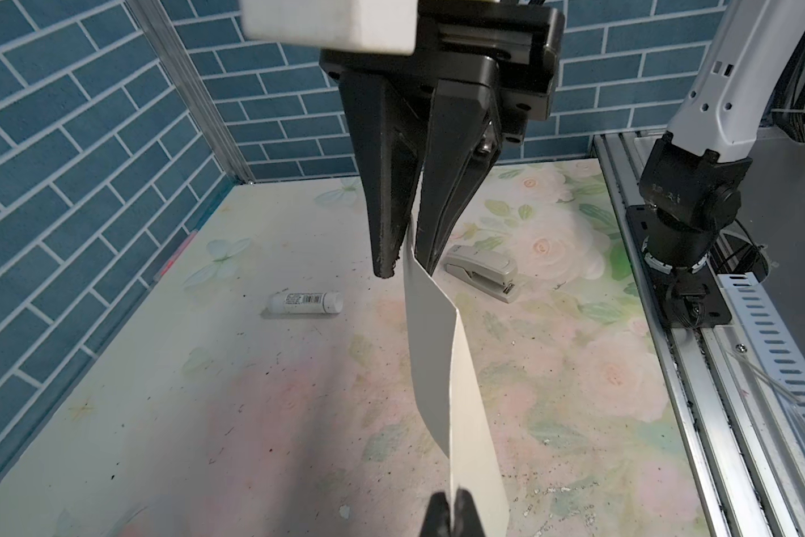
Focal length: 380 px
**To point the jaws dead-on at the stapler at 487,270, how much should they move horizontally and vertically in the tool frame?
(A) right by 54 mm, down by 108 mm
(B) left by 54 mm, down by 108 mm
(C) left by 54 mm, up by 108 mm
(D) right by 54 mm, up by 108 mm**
A

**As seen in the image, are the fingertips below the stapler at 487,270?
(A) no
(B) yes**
B

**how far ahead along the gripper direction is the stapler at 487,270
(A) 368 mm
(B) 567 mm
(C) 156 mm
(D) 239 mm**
A

